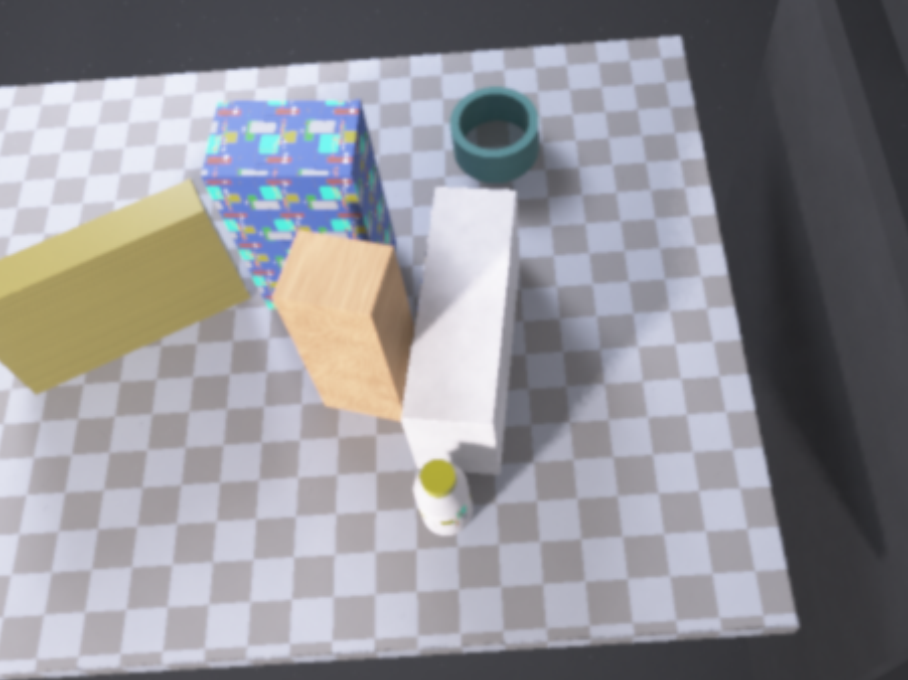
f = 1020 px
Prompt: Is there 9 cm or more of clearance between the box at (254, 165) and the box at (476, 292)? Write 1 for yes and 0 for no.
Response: 0

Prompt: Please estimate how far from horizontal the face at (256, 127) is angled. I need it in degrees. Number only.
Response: 0

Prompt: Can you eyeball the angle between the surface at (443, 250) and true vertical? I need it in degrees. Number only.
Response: 90

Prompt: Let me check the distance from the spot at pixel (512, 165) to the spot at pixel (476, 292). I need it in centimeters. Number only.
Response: 23

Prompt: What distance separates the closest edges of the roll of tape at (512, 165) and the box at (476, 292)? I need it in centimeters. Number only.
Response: 9

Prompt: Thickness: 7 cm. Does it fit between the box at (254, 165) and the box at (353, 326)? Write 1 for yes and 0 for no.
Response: 0

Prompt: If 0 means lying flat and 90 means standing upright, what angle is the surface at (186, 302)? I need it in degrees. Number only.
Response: 90

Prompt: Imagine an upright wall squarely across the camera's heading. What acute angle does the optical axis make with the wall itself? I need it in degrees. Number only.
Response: 26

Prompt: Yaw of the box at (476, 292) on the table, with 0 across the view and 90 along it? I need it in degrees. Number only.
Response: 84

